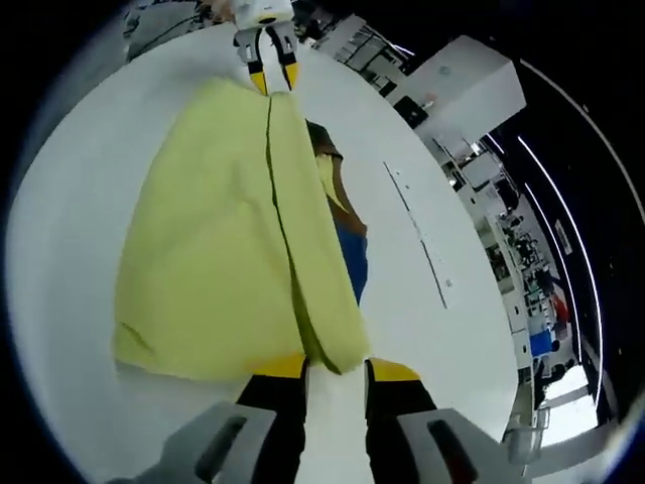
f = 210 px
Estimate the extra distance from the camera to the point at 349,97 compared with the garment near 212,252. [cm] Tell me briefly.
Looks like 38.8 cm.

Estimate the camera's range to the point at 318,320. [cm] Tell me briefly.
Close to 13.5 cm.

Checking: how far is the point at 233,275 from my camera right now (cm)? Tell me briefly.
12.1 cm, roughly.

Relative to the camera, is the point at 430,215 nearer than the point at 501,273?
Yes

how far away is the point at 218,147 from the camera in this shot
[cm] Tell me briefly.
About 15.3 cm.

camera to the point at 329,290 distance pls
[cm] Tell me briefly.
Around 14.9 cm.

